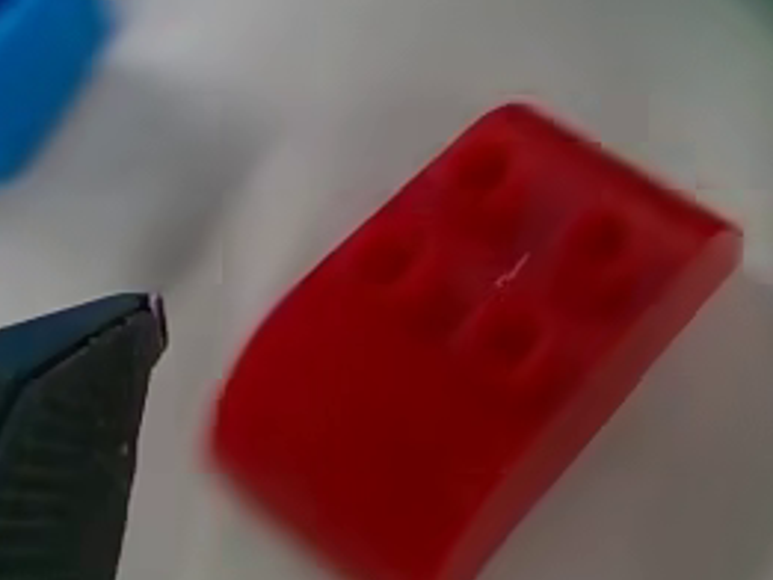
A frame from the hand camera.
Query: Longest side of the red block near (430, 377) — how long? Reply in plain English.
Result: I'd say 57 mm.
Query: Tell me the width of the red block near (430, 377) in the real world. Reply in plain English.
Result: About 35 mm across.
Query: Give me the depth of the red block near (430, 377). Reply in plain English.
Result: Its depth is about 124 mm.
